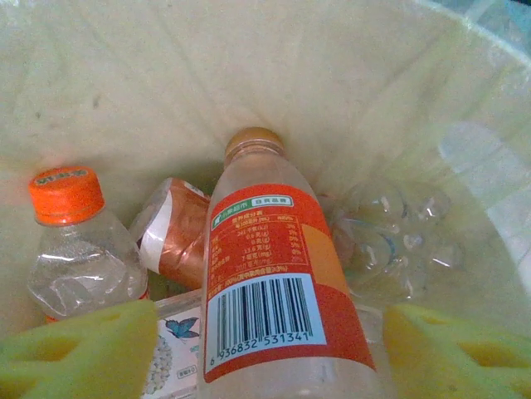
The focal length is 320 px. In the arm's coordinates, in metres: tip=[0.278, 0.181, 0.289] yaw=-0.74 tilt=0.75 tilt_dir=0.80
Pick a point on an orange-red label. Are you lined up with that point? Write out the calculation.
Orange-red label: pixel (274, 273)
Going straight down, the gripper lands at: (269, 317)
Gap right in the image ≈ 0.002 m
Gap up in the image ≈ 0.013 m
Image right, in the arm's axes = (cos(yaw), sin(yaw)) = (cos(-0.74), sin(-0.74)) = (0.738, -0.674)
Image up, in the arm's axes = (-sin(yaw), cos(yaw)) = (0.674, 0.738)
Move = gap right × image right + gap up × image up = 0.002 × (0.738, -0.674) + 0.013 × (0.674, 0.738) = (0.010, 0.008) m
Target = tip + move = (0.278, 0.181) + (0.010, 0.008) = (0.288, 0.189) m
Length of the move = √(0.010² + 0.008²) = 0.013 m
Lined up (within 0.02 m)? 0.013 < 0.02, so yes
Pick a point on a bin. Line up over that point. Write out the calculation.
Bin: pixel (249, 75)
Going straight down, the gripper lands at: (269, 317)
Gap right in the image ≈ -0.009 m
Gap up in the image ≈ 0.108 m
Image right, in the arm's axes = (cos(yaw), sin(yaw)) = (cos(-0.74), sin(-0.74)) = (0.738, -0.674)
Image up, in the arm's axes = (-sin(yaw), cos(yaw)) = (0.674, 0.738)
Move = gap right × image right + gap up × image up = -0.009 × (0.738, -0.674) + 0.108 × (0.674, 0.738) = (0.066, 0.086) m
Target = tip + move = (0.278, 0.181) + (0.066, 0.086) = (0.344, 0.267) m
Length of the move = √(0.066² + 0.086²) = 0.108 m
Lined up to begin with (within 0.02 m)? 0.108 ≥ 0.02, so no
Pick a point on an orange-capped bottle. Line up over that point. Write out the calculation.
Orange-capped bottle: pixel (75, 249)
Going straight down, the gripper lands at: (269, 317)
Gap right in the image ≈ -0.094 m
Gap up in the image ≈ 0.026 m
Image right, in the arm's axes = (cos(yaw), sin(yaw)) = (cos(-0.74), sin(-0.74)) = (0.738, -0.674)
Image up, in the arm's axes = (-sin(yaw), cos(yaw)) = (0.674, 0.738)
Move = gap right × image right + gap up × image up = -0.094 × (0.738, -0.674) + 0.026 × (0.674, 0.738) = (-0.052, 0.083) m
Target = tip + move = (0.278, 0.181) + (-0.052, 0.083) = (0.226, 0.264) m
Length of the move = √((-0.052)² + 0.083²) = 0.098 m
Lined up to begin with (within 0.02 m)? 0.098 ≥ 0.02, so no
